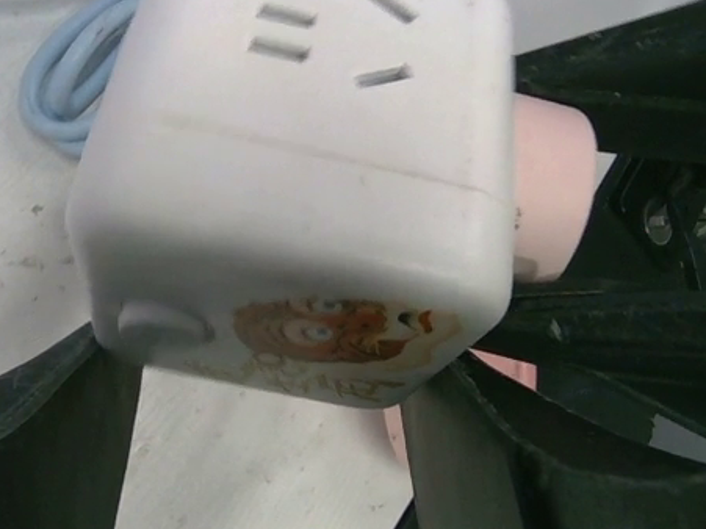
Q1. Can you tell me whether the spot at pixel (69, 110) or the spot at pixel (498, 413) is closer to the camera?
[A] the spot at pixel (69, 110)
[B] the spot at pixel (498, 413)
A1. B

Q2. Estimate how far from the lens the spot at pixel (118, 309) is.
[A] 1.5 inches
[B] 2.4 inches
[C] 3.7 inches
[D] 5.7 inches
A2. C

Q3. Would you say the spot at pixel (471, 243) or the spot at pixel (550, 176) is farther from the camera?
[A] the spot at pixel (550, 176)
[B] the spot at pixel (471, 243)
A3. A

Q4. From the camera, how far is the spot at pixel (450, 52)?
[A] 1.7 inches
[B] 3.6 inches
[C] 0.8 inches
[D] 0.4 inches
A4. B

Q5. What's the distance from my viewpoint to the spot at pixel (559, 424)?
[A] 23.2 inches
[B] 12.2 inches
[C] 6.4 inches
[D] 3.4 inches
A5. D

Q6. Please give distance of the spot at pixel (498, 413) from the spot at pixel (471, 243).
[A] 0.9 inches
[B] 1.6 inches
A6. A

